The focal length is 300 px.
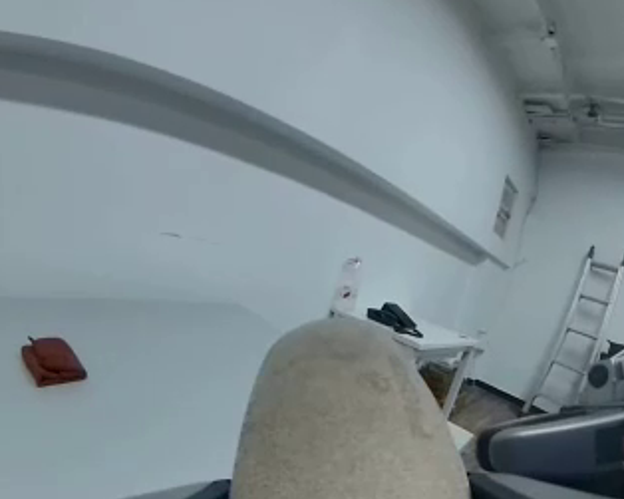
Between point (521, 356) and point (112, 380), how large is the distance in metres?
3.476

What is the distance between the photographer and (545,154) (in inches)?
119.88

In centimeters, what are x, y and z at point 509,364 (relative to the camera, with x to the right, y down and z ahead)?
(215.8, 115.9, 265.1)

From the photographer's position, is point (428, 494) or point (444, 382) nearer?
point (428, 494)

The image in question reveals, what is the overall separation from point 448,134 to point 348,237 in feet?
3.127

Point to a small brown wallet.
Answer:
(54, 358)

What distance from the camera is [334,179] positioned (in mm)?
1478

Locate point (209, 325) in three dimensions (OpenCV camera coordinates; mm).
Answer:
(-308, 212, 866)

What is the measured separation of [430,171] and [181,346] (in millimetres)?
1604

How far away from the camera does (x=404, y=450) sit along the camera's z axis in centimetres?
7.2

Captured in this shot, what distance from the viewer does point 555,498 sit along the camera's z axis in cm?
4.7

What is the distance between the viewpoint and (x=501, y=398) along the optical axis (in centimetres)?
254.8

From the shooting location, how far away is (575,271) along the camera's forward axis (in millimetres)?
2456

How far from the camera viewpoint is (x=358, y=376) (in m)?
0.094

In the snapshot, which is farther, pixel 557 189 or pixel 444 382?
pixel 557 189

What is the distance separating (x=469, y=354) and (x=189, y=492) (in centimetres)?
189.9

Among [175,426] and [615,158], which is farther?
[615,158]

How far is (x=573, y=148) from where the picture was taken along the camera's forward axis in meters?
2.797
